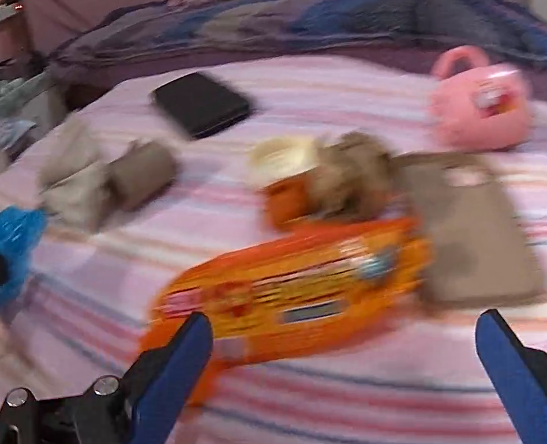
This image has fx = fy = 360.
Input: Camera distance of the spot at (486,177)?
Output: around 23.6 centimeters
Input: please estimate depth for the spot at (405,34)
Output: around 71.6 centimeters
Input: How much more depth does the spot at (188,106) have than the spot at (431,330)?
Output: around 22.1 centimeters
Input: Taking 4 centimeters as the threshold, is the spot at (528,364) beyond it from the camera? Yes or no?
Output: yes
Input: how far away is the spot at (127,171) from the camera in this shot
Output: around 25.3 centimeters
Input: What depth does the camera see the spot at (226,21) at?
Output: around 96.2 centimeters
Input: If you measured straight from the spot at (188,106) to the spot at (431,330) with a ruler, what would you get?
Output: around 33.3 centimeters
